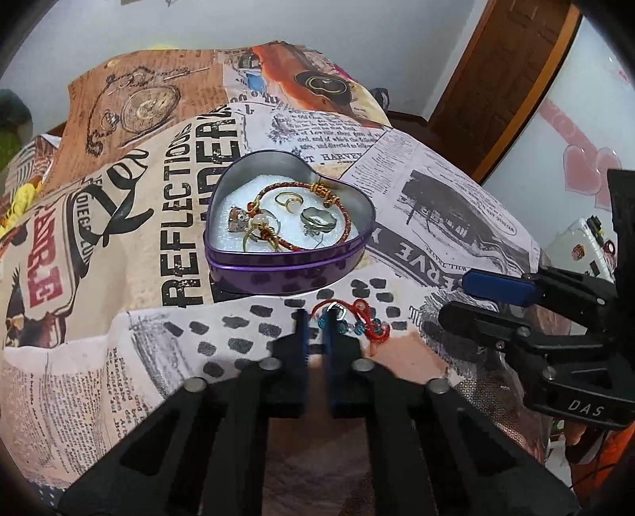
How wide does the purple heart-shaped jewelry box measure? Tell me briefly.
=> Maybe 9.2 cm.
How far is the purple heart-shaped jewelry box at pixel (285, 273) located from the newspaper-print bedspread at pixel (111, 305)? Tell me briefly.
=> 10.4 cm or so.
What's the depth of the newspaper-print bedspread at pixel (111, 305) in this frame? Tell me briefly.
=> 9.8 cm.
